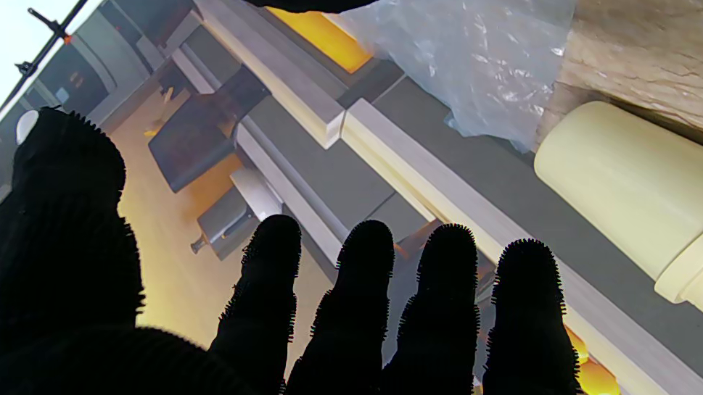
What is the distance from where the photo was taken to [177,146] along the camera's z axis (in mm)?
739

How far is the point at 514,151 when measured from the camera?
0.524 metres

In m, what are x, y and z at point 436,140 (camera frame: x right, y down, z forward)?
(0.118, -0.081, 0.564)

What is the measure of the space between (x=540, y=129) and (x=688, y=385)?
0.893ft

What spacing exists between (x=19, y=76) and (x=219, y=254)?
0.987 metres

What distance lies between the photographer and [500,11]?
12.28 inches

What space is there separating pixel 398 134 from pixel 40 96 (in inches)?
41.00

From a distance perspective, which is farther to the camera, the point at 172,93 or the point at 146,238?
the point at 172,93

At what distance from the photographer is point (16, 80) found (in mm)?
1073

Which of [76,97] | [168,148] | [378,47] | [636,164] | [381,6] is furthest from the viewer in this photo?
[76,97]

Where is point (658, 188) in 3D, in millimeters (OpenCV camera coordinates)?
(178, -5, 243)

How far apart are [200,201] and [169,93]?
30.5 centimetres

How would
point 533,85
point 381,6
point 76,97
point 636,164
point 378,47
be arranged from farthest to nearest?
1. point 76,97
2. point 378,47
3. point 381,6
4. point 533,85
5. point 636,164

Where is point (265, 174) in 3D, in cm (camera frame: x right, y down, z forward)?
(-14.1, -3.8, 63.7)

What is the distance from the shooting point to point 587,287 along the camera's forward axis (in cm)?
43.7

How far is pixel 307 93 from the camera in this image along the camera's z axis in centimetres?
67.5

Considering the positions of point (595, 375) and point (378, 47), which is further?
point (378, 47)

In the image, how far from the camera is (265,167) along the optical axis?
64.2 cm

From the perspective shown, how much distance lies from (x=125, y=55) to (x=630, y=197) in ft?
3.518

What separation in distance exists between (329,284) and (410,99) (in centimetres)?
29.9

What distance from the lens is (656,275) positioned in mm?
248

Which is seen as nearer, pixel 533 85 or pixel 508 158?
pixel 533 85

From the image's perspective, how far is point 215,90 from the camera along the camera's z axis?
76.4 cm
